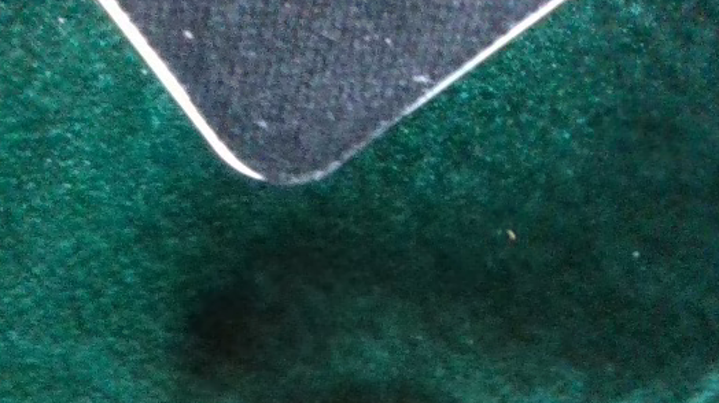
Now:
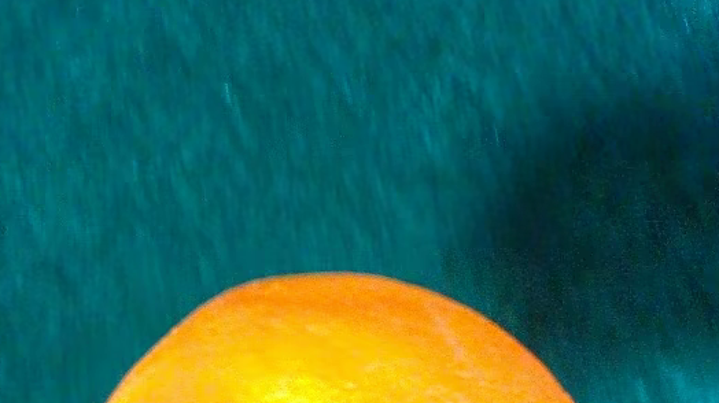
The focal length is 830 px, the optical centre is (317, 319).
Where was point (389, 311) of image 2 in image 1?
moved
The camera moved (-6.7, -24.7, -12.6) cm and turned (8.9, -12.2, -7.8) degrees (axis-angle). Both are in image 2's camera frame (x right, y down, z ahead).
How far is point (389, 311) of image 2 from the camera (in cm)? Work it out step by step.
Same point in image 1: it moved, so can't triangulate
Depth ≈ 10.6 cm
